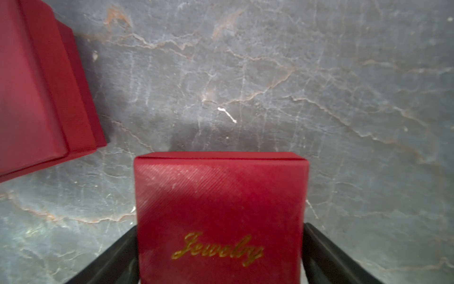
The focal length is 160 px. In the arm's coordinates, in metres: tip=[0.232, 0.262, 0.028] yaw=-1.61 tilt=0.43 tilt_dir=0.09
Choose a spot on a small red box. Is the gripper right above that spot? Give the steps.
Small red box: pixel (221, 203)
Going straight down, the gripper lands at: (223, 232)
Error right in the picture ≈ -0.001 m
Error up in the picture ≈ 0.024 m
Picture right, in the arm's axes = (cos(yaw), sin(yaw)) = (cos(-1.61), sin(-1.61)) = (-0.039, -0.999)
Picture up, in the arm's axes = (-sin(yaw), cos(yaw)) = (0.999, -0.039)
Move = error right × picture right + error up × picture up = -0.001 × (-0.039, -0.999) + 0.024 × (0.999, -0.039) = (0.024, 0.000) m
New position = tip + move = (0.232, 0.262) + (0.024, 0.000) = (0.256, 0.262) m
Distance to move = √(0.024² + 0.000²) = 0.024 m
Lined up (within 0.02 m)? 0.024 ≥ 0.02, so no
